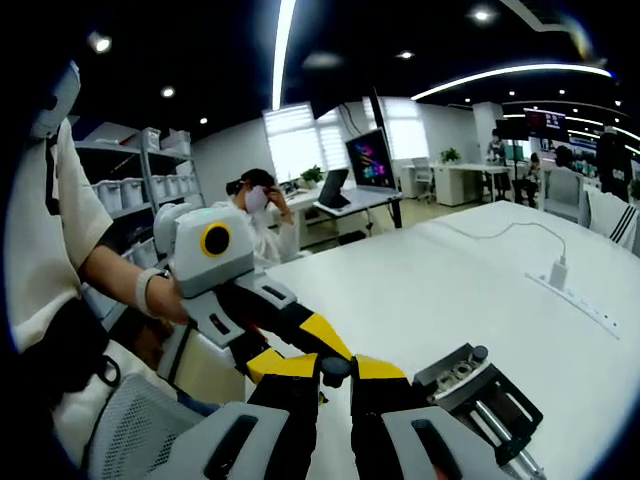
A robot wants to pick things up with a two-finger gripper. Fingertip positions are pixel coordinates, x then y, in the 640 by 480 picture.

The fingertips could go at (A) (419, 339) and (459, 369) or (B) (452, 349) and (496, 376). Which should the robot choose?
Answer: B

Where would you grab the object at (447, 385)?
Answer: [[439, 391], [492, 345]]

